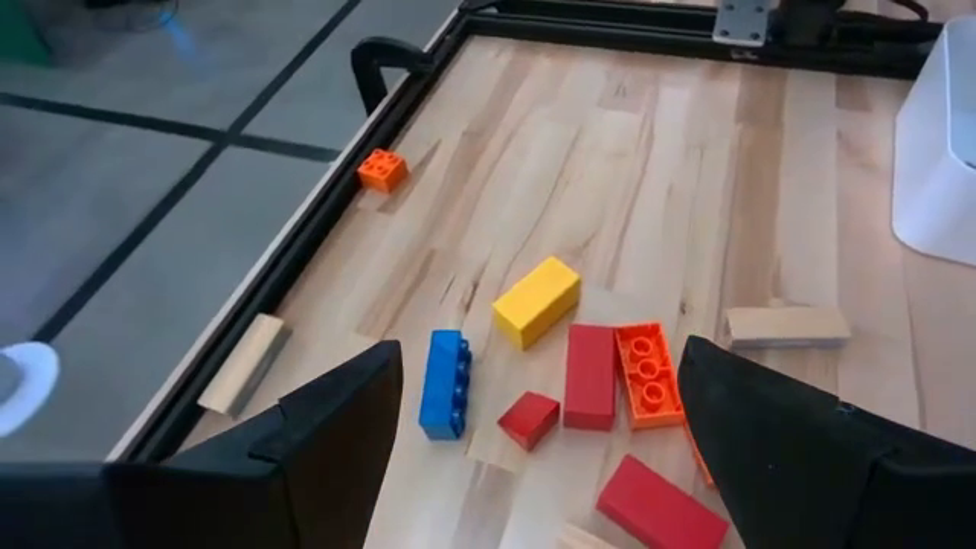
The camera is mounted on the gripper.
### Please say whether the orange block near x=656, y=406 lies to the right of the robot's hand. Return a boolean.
true

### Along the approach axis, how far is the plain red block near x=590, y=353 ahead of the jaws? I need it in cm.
18.4 centimetres

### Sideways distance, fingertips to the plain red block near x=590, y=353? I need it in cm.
5.2 centimetres to the right

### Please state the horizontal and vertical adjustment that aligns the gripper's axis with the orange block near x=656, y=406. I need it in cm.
9.0 centimetres to the right / 12.1 centimetres down

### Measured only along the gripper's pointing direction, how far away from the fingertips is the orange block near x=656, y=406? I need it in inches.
6.4 inches

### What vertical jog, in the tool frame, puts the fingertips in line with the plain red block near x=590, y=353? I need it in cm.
9.7 centimetres down

